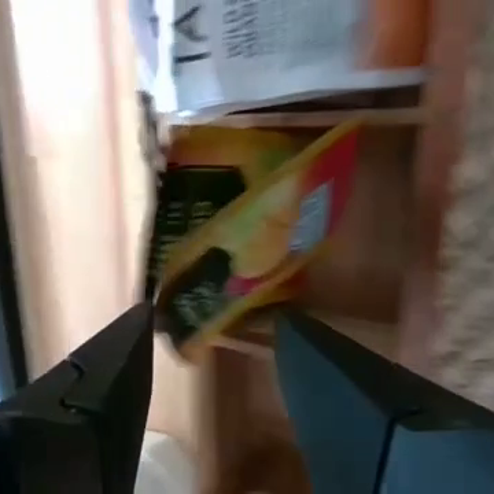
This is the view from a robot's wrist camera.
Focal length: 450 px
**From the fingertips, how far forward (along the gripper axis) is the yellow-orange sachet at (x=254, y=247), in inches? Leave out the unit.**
0.8

